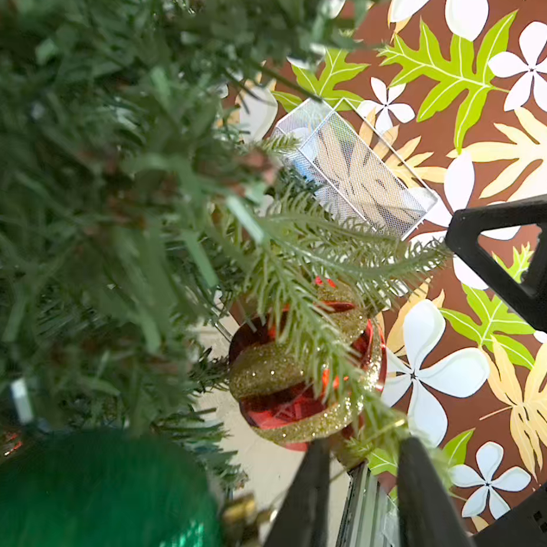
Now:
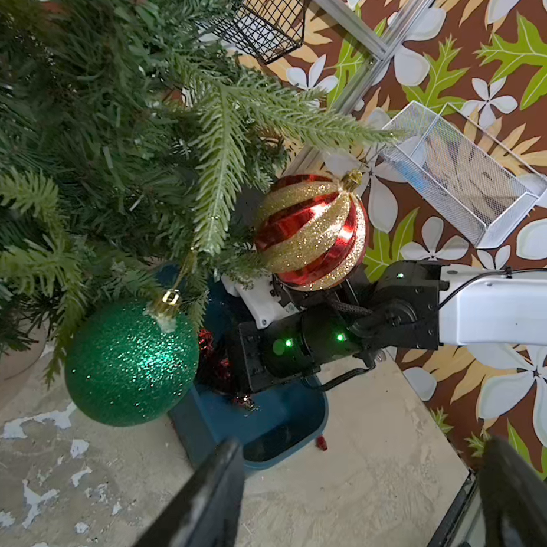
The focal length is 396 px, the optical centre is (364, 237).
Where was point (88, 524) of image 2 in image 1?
out of view
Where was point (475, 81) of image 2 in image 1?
[374, 80]
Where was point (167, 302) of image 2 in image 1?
moved
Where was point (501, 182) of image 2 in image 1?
[394, 191]
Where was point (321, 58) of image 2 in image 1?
hidden
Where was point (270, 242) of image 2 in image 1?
moved
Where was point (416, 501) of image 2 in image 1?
hidden
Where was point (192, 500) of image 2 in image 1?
on the gripper
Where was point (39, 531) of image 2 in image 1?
out of view
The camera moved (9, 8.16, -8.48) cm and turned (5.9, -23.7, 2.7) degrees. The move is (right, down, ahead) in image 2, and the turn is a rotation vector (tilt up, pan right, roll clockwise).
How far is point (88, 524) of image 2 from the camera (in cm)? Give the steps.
Match in image 1: out of view, so can't triangulate
Depth by eye ~ 31.1 cm
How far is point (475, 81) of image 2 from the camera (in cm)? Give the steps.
Match in image 1: (374, 80)
Lens distortion: small, but non-square pixels can throw off triangulation
Depth by eye ~ 78.2 cm
